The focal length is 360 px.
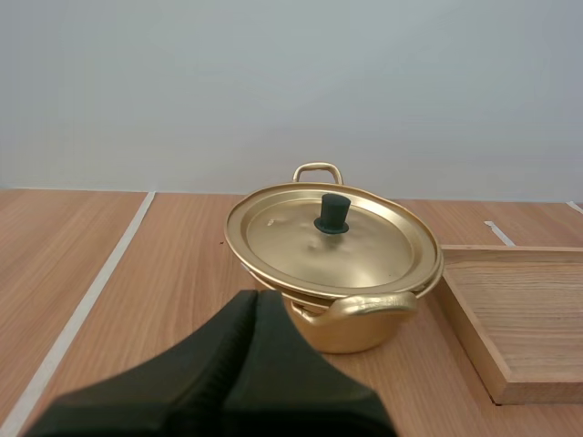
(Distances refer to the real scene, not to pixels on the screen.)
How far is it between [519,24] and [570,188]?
261 millimetres

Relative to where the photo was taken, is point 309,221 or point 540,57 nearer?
point 309,221

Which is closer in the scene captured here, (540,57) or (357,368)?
(357,368)

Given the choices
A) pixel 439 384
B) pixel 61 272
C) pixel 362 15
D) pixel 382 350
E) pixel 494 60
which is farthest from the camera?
pixel 494 60

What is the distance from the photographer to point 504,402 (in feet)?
0.80

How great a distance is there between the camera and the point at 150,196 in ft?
1.54

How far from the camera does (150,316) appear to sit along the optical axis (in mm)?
293

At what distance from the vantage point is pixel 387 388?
0.25 m

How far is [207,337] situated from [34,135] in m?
0.48

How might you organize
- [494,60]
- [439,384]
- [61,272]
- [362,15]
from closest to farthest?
[439,384]
[61,272]
[362,15]
[494,60]

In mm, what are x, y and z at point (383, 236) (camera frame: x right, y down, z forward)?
(69, 15, 285)

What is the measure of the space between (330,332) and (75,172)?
0.40 m

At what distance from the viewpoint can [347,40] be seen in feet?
1.29

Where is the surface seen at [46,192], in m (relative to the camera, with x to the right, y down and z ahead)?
(-0.330, -0.033, 0.460)

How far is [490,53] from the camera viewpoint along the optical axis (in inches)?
16.17

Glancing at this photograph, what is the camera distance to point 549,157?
48.7cm

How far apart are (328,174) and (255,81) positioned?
152 mm

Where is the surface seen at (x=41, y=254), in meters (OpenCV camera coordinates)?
(-0.257, 0.037, 0.352)

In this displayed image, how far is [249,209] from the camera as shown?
0.30 m

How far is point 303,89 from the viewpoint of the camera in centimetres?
42.0

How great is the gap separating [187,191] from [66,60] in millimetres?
198

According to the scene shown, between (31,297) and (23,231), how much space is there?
120 mm
